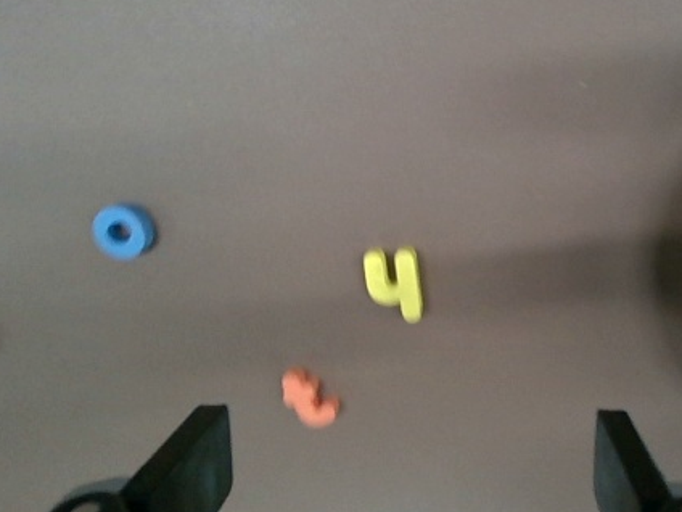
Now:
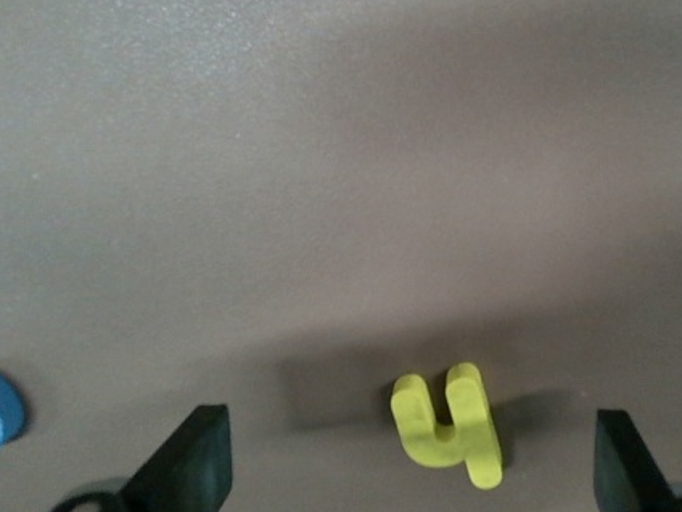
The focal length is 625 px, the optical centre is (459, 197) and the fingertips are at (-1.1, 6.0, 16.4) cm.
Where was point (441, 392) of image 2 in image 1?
[392, 260]
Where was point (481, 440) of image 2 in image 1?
[412, 293]
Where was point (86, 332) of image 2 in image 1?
[198, 195]
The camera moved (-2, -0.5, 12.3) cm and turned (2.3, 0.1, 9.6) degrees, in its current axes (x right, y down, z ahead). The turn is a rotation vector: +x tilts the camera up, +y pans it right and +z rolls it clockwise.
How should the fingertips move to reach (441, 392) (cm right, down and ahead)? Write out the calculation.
Same point in image 1: (392, 260)
Lens distortion: small
Without the rotation = (392, 260) rotated by (-2.3, -0.1, -9.6) degrees = (404, 296)
Disparity in y = 296 − 392 = -96 px
Pixels from centre = 296 − 197 = 99 px
Depth = (focal length × move down − pixels from centre × move ahead) ÷ disparity = (625 × (-0.5) − 99 × 12.3) ÷ (-96) = (-312.5 − 1217.7) ÷ (-96) = -1530.2 ÷ (-96) = 15.9 cm
Right of the camera = (x − centre x) × depth ÷ focal length = (441 − 459) × 15.9 ÷ 625 = -0.5 cm
Down from the camera = (y − centre y) × depth ÷ focal length = (392 − 197) × 15.9 ÷ 625 = 5.0 cm
Offset = (right, down, depth) − fingertips = (-0.5, 5.0, 15.9) − (-1.1, 6.0, 16.4) = (0.6, -1.0, -0.5) cm
Between the fingers? maybe
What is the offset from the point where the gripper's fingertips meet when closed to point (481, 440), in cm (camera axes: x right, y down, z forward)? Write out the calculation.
Same point in image 1: (412, 293)
Lens distortion: small
Without the rotation = (412, 293) rotated by (-2.3, -0.1, -9.6) degrees = (429, 325)
Disparity in y = 325 − 440 = -115 px
Pixels from centre = 325 − 197 = 128 px
Depth = (focal length × move down − pixels from centre × move ahead) ÷ disparity = (625 × (-0.5) − 128 × 12.3) ÷ (-115) = (-312.5 − 1574.4) ÷ (-115) = -1886.9 ÷ (-115) = 16.4 cm
Right of the camera = (x − centre x) × depth ÷ focal length = (481 − 459) × 16.4 ÷ 625 = 0.6 cm
Down from the camera = (y − centre y) × depth ÷ focal length = (440 − 197) × 16.4 ÷ 625 = 6.4 cm
Offset = (right, down, depth) − fingertips = (0.6, 6.4, 16.4) − (-1.1, 6.0, 16.4) = (1.7, 0.4, 0.0) cm
Between the fingers? yes
